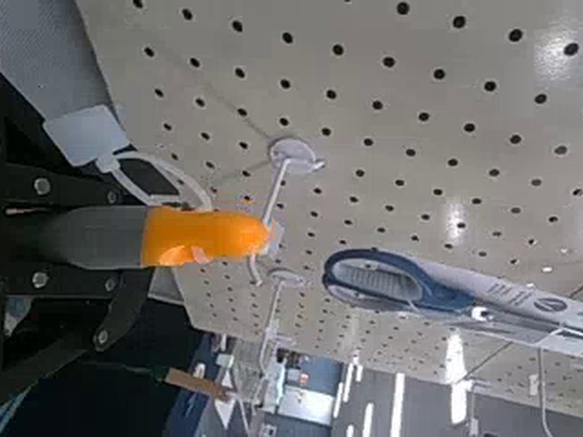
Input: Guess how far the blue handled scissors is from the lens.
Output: 233 millimeters
